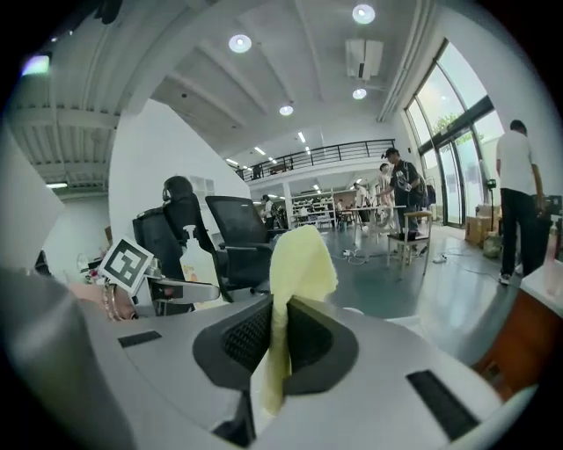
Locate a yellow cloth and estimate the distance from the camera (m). (299, 256), 0.11 metres
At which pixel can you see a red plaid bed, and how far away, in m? I'd need a view that shows the red plaid bed, and this one doesn't.
